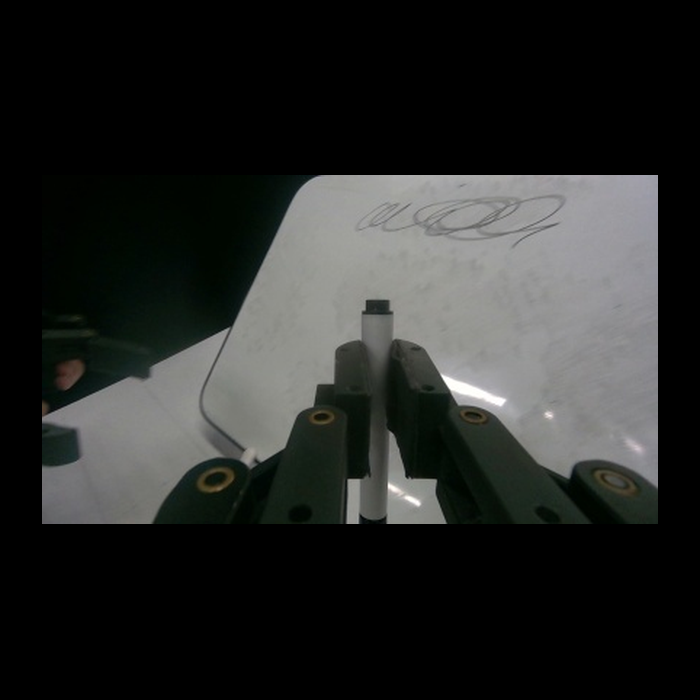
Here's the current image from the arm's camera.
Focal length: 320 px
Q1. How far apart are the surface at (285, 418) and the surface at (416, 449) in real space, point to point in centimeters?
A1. 20.9

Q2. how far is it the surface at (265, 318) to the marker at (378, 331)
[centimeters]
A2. 25.1

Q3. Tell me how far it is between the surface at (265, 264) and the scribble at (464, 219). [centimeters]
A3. 22.0

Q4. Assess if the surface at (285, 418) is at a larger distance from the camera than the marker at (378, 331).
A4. yes

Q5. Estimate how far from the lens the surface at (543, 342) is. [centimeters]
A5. 18.2

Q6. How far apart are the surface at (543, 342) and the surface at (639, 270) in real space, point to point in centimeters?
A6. 5.9

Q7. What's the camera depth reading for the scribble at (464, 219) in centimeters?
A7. 23.7

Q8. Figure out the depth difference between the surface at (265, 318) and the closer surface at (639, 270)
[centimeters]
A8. 16.0

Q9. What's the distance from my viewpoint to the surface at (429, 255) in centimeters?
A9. 24.3

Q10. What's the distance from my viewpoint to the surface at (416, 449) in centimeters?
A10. 7.6

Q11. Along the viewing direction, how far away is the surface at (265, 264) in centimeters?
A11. 35.9

